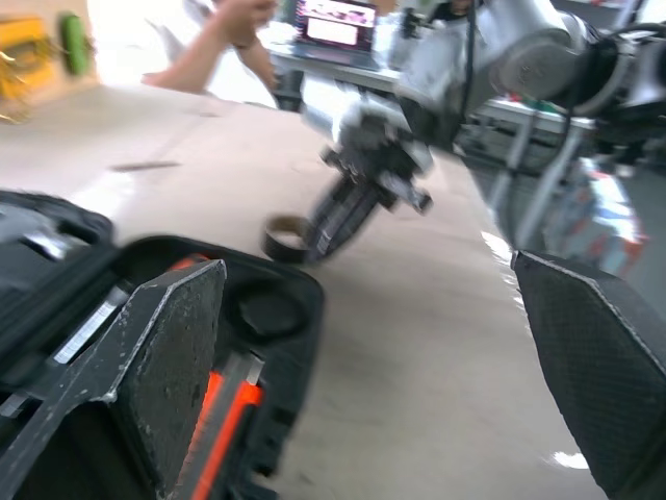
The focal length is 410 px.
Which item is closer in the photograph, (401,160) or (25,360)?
(25,360)

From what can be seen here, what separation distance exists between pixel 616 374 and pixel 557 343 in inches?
0.66

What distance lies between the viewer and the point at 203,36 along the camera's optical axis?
827 mm

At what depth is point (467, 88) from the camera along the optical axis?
27.4cm

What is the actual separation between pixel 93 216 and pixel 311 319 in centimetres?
16.9

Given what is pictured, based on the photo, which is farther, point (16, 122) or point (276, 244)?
point (16, 122)

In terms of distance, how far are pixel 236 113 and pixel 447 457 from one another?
1.813ft

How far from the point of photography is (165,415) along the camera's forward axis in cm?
6.6

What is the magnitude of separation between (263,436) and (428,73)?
24.2cm

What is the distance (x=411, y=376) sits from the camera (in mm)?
249

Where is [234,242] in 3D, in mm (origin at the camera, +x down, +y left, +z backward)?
(-7, 81, -333)

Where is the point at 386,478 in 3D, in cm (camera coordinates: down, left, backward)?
(10.9, -2.5, -19.3)

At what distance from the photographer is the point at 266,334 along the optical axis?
0.234m

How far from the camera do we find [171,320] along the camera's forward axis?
6.9 centimetres

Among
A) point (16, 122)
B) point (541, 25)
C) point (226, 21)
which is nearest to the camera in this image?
point (541, 25)

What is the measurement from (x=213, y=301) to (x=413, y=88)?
232 millimetres

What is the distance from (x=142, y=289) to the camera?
0.073 m

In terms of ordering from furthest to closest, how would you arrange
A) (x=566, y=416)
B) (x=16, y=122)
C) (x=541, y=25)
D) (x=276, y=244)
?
(x=16, y=122)
(x=276, y=244)
(x=541, y=25)
(x=566, y=416)

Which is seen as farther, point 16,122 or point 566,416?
point 16,122

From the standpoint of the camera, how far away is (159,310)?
0.067 metres

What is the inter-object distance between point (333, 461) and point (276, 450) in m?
0.037

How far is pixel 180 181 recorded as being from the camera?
1.330 feet

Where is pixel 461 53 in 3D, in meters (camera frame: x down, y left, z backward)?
(-0.131, -0.084, -0.270)
